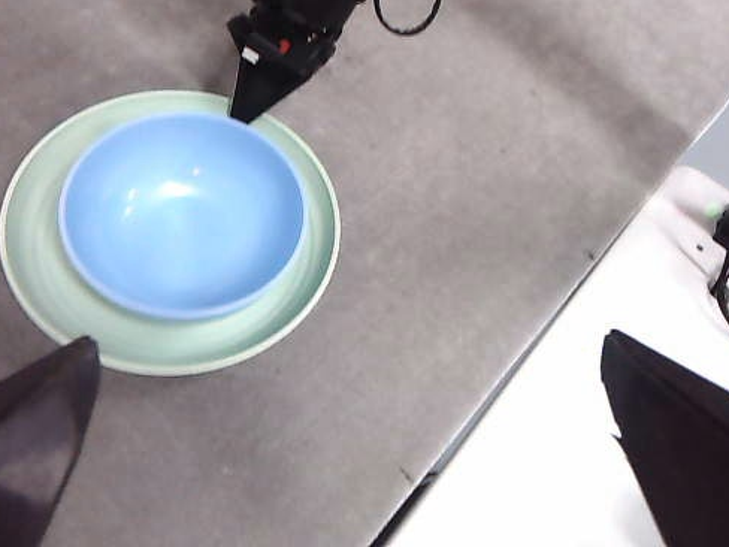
Left or right: where is the blue bowl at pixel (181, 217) relative to the jaws?
Answer: left
From the fingertips, how far forward (along the gripper axis) is the blue bowl, in centimetres?
Answer: 29.1
Tell me how far the end effector's fingertips are from the green plate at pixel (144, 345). (Unit: centimetres)
Answer: 27.7
